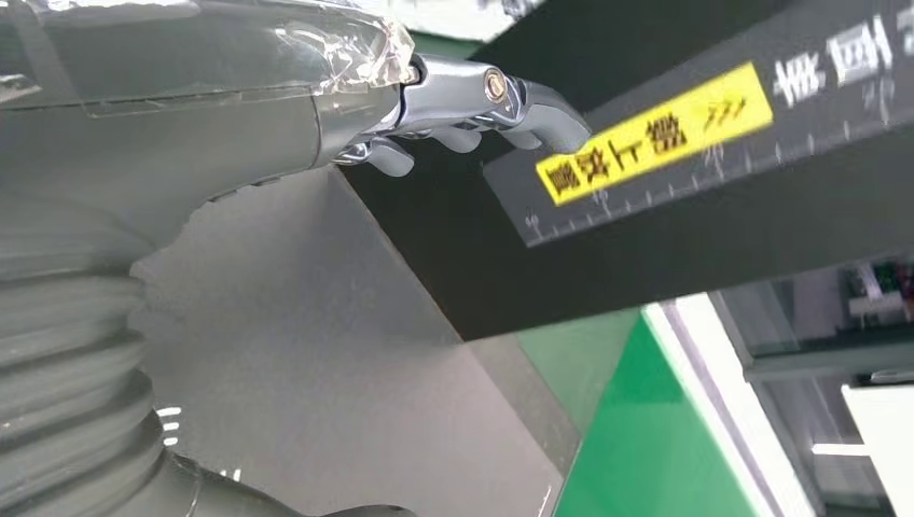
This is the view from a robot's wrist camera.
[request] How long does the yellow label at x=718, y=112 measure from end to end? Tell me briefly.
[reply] 8.1 cm.
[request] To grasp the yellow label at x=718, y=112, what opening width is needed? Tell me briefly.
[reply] About 2.0 cm, judging by the image.
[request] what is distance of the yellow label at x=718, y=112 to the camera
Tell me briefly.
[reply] 15.1 cm from the camera.
